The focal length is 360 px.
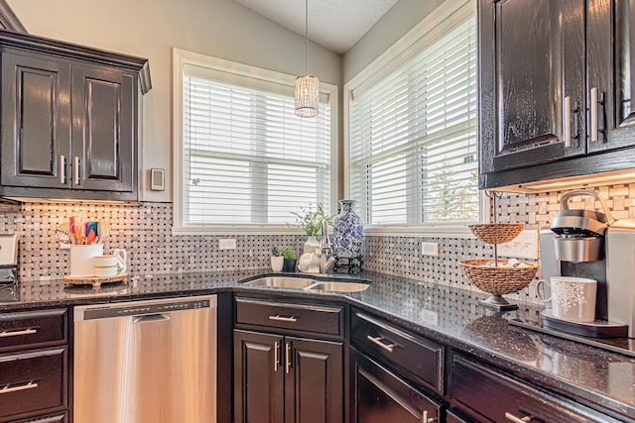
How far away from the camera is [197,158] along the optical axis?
261 cm

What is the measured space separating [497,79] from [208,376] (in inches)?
77.2

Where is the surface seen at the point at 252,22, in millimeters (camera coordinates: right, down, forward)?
(-505, -1473, 2781)

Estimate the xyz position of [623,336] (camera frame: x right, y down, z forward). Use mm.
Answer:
(864, 353, 1010)

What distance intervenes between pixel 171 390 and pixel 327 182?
1881mm

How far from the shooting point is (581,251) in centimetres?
110

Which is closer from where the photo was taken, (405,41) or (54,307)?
(54,307)

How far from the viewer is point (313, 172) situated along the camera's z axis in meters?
3.01

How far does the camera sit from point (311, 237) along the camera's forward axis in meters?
2.68

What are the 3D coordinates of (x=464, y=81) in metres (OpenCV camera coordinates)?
(0.79, -0.70, 1.92)

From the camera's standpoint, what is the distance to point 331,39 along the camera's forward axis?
9.46ft

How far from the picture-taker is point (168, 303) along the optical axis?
1.84m

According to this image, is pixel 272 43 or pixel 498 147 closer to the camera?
pixel 498 147

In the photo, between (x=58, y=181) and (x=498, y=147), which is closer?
(x=498, y=147)

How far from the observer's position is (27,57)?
6.07 ft

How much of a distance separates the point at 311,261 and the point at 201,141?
1185 mm

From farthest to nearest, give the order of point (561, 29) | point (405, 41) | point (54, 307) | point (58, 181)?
1. point (405, 41)
2. point (58, 181)
3. point (54, 307)
4. point (561, 29)

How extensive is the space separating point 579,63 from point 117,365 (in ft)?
7.21

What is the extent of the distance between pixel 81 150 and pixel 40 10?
0.99 metres

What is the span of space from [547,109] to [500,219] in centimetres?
69

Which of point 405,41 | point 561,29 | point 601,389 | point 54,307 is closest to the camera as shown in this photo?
point 601,389

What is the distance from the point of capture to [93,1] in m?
2.30

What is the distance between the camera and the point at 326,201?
3037 mm
